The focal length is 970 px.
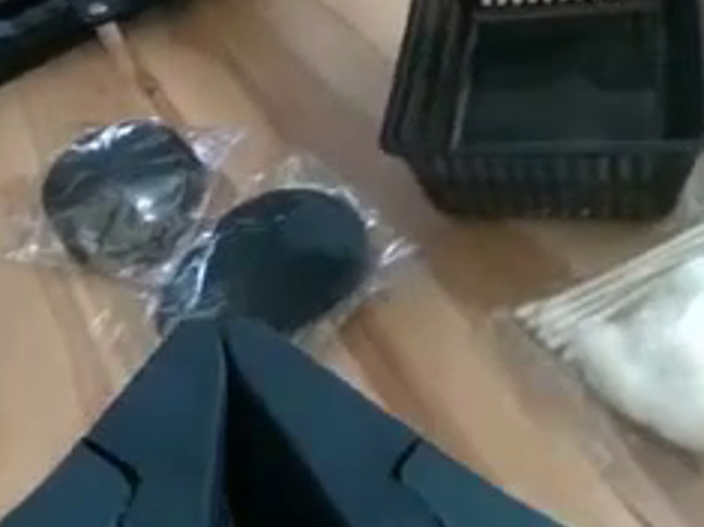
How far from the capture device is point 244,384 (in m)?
0.09

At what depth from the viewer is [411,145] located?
371 millimetres

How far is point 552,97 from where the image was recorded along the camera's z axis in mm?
443

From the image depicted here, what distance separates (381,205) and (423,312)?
59mm

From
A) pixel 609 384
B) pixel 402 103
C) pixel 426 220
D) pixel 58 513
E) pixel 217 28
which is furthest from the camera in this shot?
pixel 217 28

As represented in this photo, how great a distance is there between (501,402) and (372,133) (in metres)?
0.15

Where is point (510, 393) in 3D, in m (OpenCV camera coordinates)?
(0.052, 0.044, 0.360)

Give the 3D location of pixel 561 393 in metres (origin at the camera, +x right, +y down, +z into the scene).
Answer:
(0.068, 0.043, 0.357)

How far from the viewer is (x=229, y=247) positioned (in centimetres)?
41.5

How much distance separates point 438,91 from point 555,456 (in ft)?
0.54

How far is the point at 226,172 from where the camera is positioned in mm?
456

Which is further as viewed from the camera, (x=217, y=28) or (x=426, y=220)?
(x=217, y=28)

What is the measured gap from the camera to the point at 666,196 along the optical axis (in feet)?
1.24

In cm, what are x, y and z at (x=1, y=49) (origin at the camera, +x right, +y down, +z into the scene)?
(-20.0, -12.3, 52.8)

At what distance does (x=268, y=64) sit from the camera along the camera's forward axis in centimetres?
50.0

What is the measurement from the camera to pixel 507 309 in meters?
0.38

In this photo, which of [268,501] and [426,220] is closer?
[268,501]

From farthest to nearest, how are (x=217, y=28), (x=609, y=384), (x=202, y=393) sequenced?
(x=217, y=28)
(x=609, y=384)
(x=202, y=393)

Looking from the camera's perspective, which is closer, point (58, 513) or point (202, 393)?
point (58, 513)

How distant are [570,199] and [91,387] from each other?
0.20 meters

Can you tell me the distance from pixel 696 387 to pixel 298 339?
13.5 cm

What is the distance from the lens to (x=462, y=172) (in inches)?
14.97

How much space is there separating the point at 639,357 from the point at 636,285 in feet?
0.09
